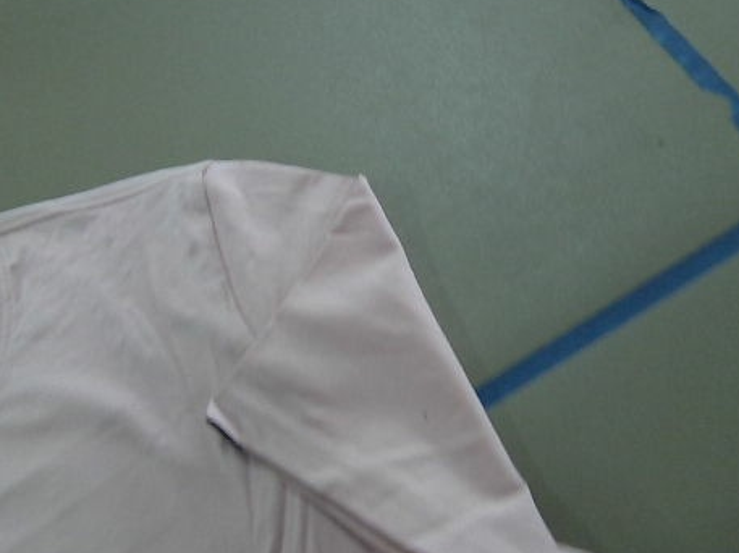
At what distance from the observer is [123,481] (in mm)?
334

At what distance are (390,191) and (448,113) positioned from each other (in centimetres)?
4.7

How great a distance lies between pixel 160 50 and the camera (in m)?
0.421

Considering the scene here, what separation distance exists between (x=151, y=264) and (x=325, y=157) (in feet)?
0.332

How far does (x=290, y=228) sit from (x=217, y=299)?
48mm

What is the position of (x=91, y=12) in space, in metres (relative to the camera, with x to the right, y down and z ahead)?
(-0.163, -0.155, 0.445)

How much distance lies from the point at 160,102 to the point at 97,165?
0.048 meters

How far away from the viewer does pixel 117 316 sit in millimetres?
366

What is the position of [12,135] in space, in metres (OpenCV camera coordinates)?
(-0.202, -0.080, 0.427)

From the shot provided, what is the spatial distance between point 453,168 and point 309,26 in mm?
120

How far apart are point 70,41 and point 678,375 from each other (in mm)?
376

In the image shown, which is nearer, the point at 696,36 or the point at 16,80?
the point at 696,36

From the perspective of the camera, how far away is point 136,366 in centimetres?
35.3

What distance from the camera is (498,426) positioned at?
0.983 feet

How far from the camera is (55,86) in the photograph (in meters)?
0.432

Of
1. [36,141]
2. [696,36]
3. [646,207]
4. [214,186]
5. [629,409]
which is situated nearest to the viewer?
[629,409]

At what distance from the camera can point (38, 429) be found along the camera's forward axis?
355mm

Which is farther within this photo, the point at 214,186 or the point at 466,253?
the point at 214,186

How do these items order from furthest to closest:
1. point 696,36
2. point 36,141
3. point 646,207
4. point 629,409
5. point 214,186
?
point 36,141, point 214,186, point 696,36, point 646,207, point 629,409

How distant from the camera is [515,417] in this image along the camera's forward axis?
299 mm

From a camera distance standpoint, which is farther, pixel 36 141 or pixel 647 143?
pixel 36 141

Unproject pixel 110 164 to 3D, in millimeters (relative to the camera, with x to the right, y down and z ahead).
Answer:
(-138, -60, 401)

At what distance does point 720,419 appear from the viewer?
279 millimetres
